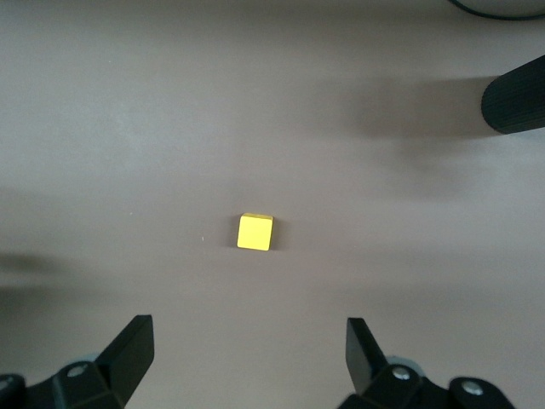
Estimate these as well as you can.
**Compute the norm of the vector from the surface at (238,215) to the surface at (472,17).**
49.9 cm

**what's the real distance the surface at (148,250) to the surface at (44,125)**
27.7 cm

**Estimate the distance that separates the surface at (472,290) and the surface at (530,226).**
14.6 cm

